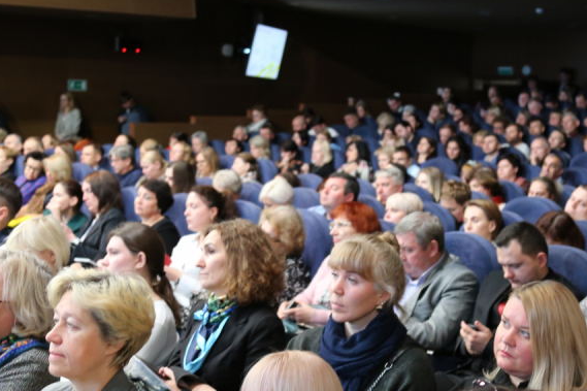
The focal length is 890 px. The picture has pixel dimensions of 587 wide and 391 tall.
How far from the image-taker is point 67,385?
2.26 m

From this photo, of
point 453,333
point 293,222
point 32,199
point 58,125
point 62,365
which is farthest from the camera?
point 58,125

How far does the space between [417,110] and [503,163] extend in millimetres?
6314

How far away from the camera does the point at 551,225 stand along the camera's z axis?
386 centimetres

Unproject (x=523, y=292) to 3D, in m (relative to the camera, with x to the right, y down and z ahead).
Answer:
(0.58, 0.24, 2.21)

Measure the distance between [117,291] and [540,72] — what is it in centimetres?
1505

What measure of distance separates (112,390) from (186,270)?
2.06 metres

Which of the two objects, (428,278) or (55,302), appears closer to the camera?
(55,302)

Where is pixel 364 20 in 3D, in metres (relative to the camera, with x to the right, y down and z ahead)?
(1.17, -2.88, 14.70)

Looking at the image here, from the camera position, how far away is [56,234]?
3.39 meters

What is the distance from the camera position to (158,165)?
279 inches

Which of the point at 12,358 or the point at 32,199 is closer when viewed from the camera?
the point at 12,358

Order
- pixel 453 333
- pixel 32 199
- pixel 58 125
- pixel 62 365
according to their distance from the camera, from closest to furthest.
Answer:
pixel 62 365 → pixel 453 333 → pixel 32 199 → pixel 58 125

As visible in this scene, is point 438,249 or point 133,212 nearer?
point 438,249

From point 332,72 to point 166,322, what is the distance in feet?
39.3

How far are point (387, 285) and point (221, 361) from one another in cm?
65

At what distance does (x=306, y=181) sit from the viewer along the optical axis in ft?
23.1

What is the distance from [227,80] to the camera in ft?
45.7

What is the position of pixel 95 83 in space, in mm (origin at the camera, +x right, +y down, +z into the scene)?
(-2835, -1608, 12996)

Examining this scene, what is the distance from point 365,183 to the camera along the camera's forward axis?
21.9ft

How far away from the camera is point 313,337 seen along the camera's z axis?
8.68 feet

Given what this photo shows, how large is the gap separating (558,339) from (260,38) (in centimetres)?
1191

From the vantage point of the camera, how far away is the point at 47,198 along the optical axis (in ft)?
20.2
